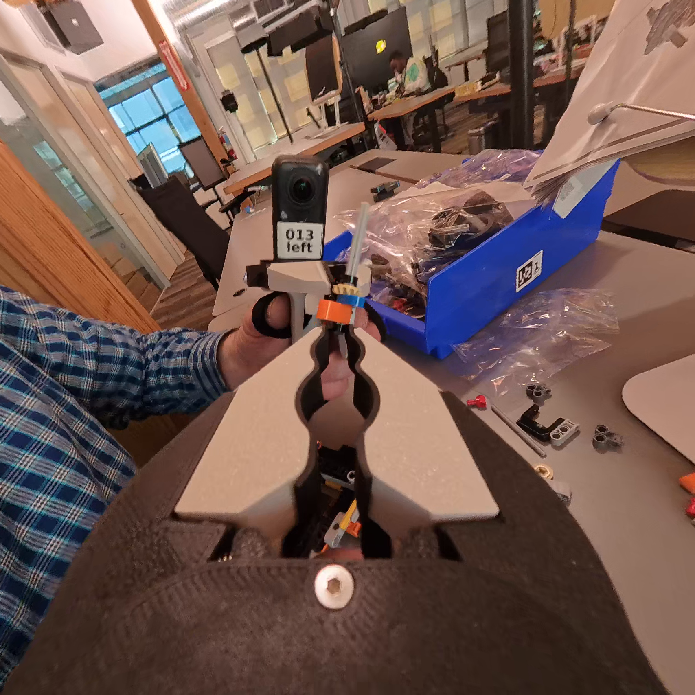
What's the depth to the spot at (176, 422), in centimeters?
66 centimeters

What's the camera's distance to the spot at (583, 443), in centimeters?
24 centimeters

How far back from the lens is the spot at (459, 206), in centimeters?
36 centimeters

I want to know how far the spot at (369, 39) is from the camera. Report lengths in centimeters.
505 centimeters

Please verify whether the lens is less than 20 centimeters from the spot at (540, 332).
No

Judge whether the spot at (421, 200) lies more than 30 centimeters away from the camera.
Yes

